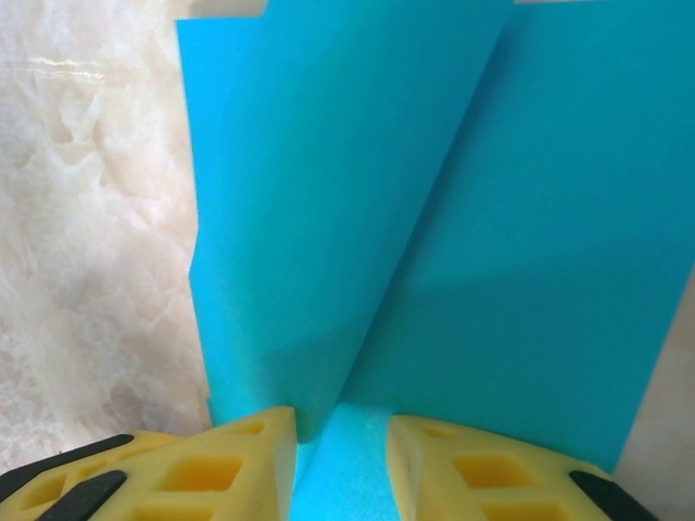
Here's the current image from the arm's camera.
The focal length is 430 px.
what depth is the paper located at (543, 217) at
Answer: 6.2 centimetres
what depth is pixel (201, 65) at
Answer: 8.8 centimetres
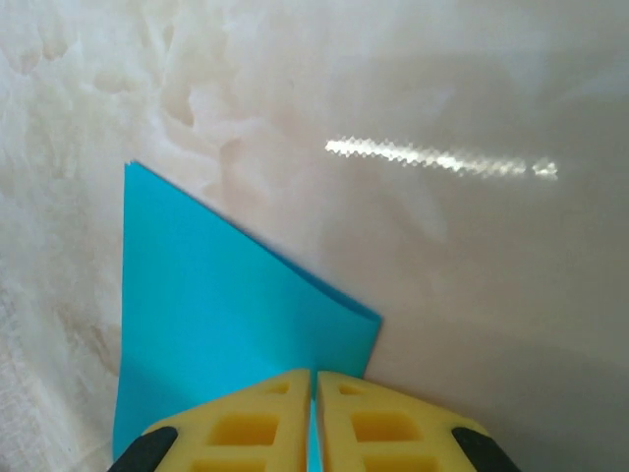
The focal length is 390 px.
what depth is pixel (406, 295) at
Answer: 7.3 centimetres
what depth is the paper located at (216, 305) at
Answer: 10.9 centimetres
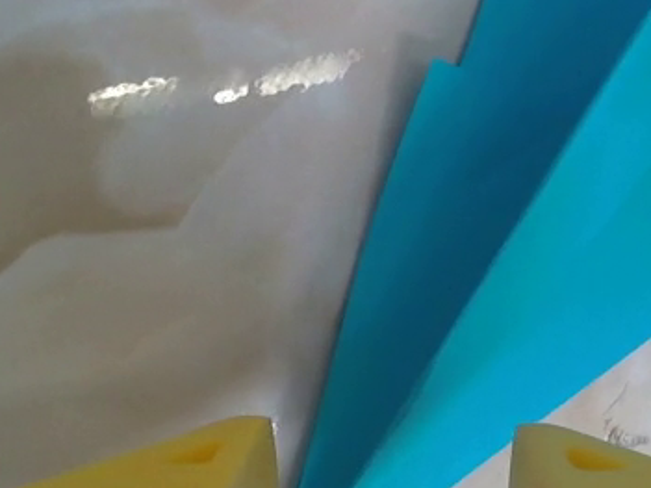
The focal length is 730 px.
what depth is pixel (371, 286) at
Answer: 11.6 centimetres
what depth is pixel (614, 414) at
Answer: 14.7 centimetres
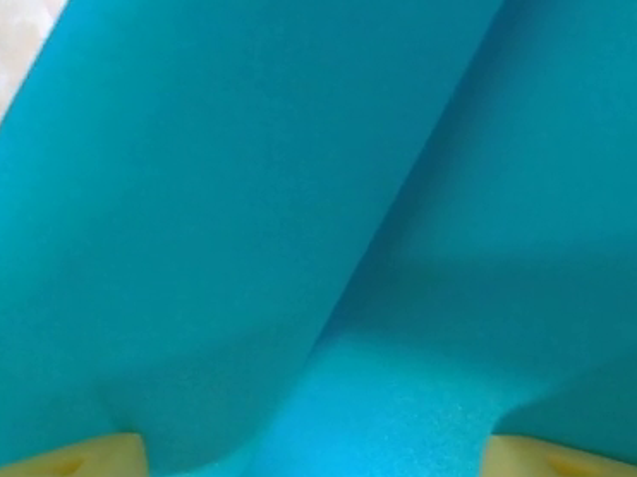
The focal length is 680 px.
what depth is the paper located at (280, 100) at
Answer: 7.5 centimetres
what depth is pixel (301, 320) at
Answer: 8.7 centimetres
